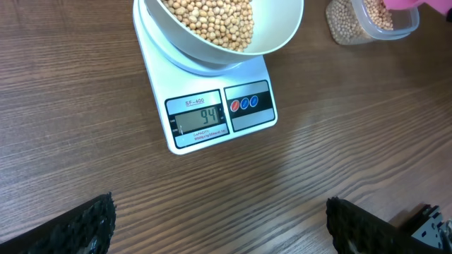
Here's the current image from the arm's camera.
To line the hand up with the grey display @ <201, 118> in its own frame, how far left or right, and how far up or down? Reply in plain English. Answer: The in-plane displacement from the gripper axis to the grey display @ <201, 118> amounts to 2.8 centimetres left and 3.4 centimetres down.
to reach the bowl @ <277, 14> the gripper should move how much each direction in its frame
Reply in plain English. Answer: Estimate: 5.8 centimetres right, 7.3 centimetres up and 22.2 centimetres forward.
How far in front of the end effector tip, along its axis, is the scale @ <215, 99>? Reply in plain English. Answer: I'd say 18.6 centimetres.
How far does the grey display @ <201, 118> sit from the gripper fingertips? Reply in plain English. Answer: Around 17.4 centimetres to the grey display @ <201, 118>.
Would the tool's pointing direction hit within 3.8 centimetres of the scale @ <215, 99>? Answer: Yes.
